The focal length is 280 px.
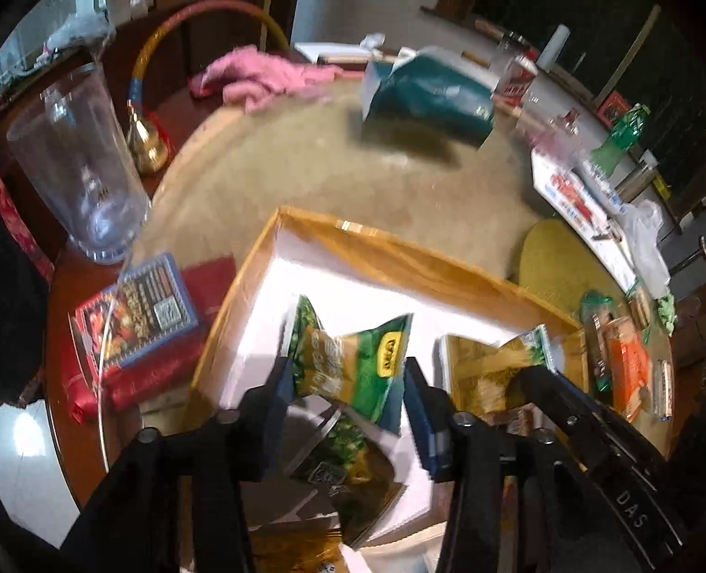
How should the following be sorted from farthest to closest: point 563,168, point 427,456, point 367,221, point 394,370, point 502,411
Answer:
point 563,168 > point 367,221 > point 502,411 > point 394,370 > point 427,456

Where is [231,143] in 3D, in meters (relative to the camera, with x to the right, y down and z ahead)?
(-0.124, -0.149, 0.247)

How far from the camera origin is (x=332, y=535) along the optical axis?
0.317ft

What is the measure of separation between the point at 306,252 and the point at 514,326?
14.9 cm

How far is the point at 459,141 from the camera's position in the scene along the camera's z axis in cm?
28.1

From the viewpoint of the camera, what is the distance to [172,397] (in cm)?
14.5

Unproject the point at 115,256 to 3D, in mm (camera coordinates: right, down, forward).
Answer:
(-192, -27, 170)

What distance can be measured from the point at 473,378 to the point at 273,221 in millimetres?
133

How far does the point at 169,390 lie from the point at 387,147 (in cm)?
31.3

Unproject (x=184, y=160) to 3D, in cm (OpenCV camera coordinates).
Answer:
(-16.5, -12.7, 22.4)

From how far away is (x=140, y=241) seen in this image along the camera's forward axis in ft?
0.594

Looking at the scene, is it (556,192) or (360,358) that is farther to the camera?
(556,192)

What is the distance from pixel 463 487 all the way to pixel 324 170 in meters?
0.266

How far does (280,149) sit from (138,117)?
15.2 cm

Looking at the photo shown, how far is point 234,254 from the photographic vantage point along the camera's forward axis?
0.197 metres

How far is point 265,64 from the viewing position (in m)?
0.278

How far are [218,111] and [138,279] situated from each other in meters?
0.249

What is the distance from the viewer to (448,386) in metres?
0.144

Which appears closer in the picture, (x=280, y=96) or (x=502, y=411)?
(x=502, y=411)

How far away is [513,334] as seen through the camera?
18.2 centimetres

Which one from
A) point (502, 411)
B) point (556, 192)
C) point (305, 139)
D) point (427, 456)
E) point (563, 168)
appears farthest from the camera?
point (563, 168)

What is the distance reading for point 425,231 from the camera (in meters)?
0.251

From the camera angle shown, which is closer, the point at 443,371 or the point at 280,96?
the point at 443,371
